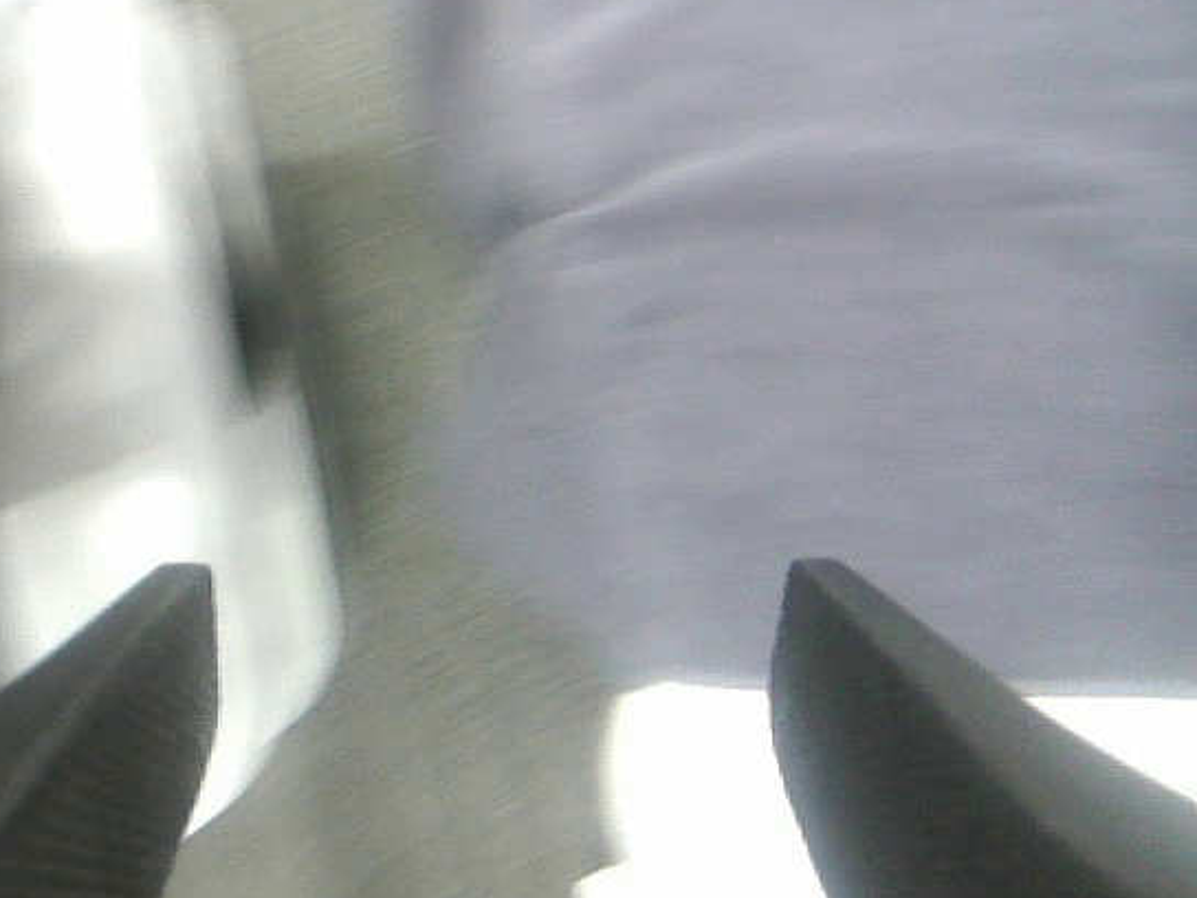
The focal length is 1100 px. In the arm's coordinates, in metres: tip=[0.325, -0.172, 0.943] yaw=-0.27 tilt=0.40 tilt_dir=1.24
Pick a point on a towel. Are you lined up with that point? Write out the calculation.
Towel: pixel (824, 263)
Spot straight below the gripper: (457, 483)
Error right in the image ≈ 0.113 m
Error up in the image ≈ 0.068 m
Image right, in the arm's axes = (cos(yaw), sin(yaw)) = (cos(-0.27), sin(-0.27)) = (0.964, -0.267)
Image up, in the arm's axes = (-sin(yaw), cos(yaw)) = (0.267, 0.964)
Move = error right × image right + error up × image up = 0.113 × (0.964, -0.267) + 0.068 × (0.267, 0.964) = (0.127, 0.035) m
New position = tip + move = (0.325, -0.172) + (0.127, 0.035) = (0.452, -0.137) m
Distance to move = √(0.127² + 0.035²) = 0.132 m
Lined up (within 0.02 m)? 0.132 ≥ 0.02, so no
